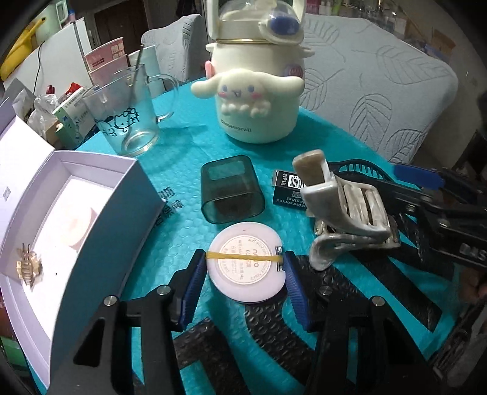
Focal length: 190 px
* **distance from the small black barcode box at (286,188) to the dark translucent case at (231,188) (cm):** 4.3
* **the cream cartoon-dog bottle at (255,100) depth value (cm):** 13.6
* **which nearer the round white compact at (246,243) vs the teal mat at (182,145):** round white compact
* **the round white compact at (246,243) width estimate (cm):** 4.8
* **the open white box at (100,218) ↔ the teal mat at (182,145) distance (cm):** 14.6
